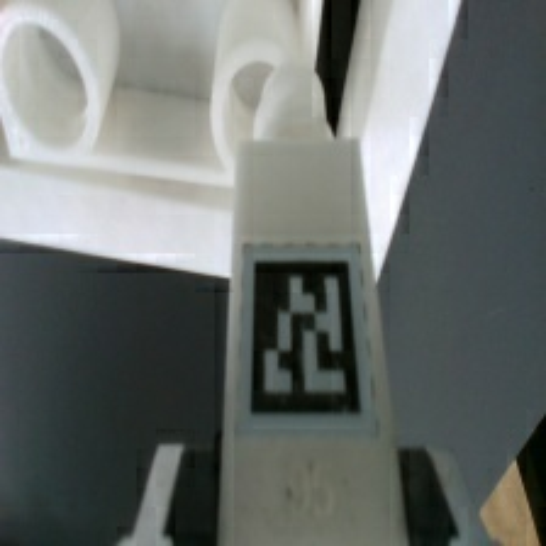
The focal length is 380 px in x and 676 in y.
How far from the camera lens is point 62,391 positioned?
232 millimetres

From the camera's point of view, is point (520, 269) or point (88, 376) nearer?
point (520, 269)

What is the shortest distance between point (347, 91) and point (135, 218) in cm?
8.5

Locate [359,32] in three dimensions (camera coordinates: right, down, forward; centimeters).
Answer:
(3.0, -4.7, 13.8)

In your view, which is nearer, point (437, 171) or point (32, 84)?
point (32, 84)

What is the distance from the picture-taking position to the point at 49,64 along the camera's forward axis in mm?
143

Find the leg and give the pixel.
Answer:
(305, 269)

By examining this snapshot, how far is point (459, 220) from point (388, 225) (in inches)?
2.45

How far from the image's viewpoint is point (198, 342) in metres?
0.219

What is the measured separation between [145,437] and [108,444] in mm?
25

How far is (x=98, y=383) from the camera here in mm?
231

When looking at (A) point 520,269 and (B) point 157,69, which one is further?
(A) point 520,269

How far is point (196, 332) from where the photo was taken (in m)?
0.216

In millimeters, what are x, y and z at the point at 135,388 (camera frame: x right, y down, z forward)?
(-86, 41, 234)

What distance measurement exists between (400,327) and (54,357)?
0.646ft

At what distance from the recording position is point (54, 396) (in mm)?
234

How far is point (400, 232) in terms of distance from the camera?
0.191 metres

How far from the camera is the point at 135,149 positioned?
14.1 cm
